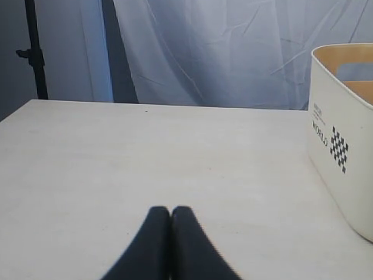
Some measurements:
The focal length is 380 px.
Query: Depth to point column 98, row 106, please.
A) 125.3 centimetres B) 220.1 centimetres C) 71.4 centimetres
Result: C
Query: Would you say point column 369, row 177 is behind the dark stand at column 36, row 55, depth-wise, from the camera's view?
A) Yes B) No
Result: B
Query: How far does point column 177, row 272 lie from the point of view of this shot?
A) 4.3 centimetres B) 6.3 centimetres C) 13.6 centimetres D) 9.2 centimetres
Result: D
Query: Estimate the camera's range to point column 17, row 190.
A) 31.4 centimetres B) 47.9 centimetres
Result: B
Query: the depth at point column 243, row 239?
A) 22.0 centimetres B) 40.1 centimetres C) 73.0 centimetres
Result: B
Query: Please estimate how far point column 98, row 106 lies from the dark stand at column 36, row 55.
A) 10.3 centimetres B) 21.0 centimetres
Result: B
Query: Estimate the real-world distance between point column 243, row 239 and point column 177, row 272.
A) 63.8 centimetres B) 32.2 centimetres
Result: B
